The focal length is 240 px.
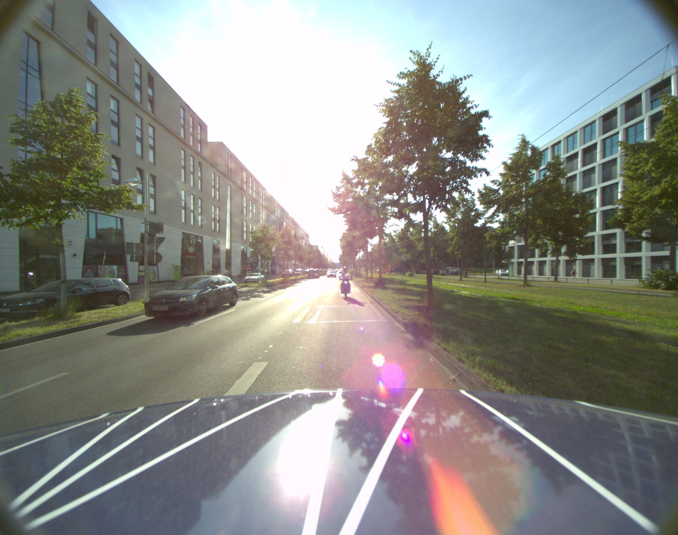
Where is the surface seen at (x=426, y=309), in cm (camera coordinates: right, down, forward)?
(290, 134, 802)

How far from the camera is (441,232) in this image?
34.9 metres

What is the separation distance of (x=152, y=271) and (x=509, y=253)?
163 feet

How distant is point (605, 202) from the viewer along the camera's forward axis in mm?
33916

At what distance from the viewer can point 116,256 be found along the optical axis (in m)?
23.4

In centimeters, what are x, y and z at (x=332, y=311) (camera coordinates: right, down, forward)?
(-30, 166, 956)

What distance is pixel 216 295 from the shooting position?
9.62 meters

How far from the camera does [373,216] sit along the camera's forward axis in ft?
58.7

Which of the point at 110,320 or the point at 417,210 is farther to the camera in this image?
the point at 110,320

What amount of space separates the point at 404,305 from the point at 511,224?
611 inches

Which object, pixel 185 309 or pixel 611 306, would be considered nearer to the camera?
pixel 185 309

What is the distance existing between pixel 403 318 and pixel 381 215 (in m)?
12.0

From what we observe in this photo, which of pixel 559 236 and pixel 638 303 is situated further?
pixel 559 236

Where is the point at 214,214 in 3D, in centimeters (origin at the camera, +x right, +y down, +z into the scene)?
(-2184, -976, 4146)

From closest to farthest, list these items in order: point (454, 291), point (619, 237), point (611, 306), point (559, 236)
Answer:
point (611, 306) → point (454, 291) → point (559, 236) → point (619, 237)

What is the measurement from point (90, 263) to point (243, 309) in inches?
809

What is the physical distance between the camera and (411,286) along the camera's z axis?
839 inches

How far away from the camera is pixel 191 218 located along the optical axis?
34733 mm

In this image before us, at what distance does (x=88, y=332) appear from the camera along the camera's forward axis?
7.04 metres

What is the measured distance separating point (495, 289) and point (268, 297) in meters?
16.4

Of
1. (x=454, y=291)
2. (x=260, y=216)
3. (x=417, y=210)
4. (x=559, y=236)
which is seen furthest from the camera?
(x=260, y=216)

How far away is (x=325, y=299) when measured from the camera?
13.7 metres

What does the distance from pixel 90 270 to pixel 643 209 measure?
1767 inches
